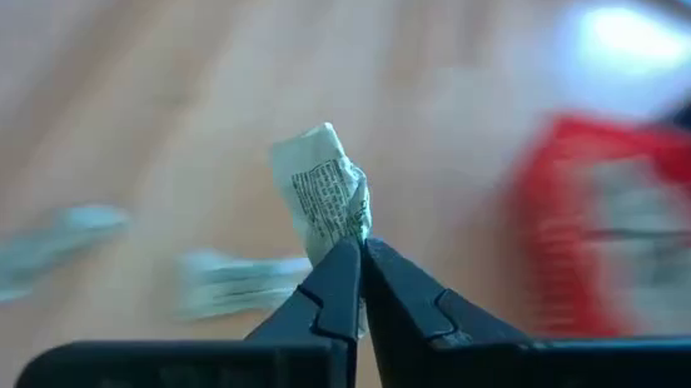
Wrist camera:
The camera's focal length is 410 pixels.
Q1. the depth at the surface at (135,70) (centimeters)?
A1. ~20.8 centimeters

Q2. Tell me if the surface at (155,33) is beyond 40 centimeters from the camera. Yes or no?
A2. No

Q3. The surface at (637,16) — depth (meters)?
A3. ~0.410 meters

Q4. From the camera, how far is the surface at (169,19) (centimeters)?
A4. ~23.2 centimeters

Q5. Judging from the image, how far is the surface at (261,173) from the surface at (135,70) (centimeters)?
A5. ~8.7 centimeters

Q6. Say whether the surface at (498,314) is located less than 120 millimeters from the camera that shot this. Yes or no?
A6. No

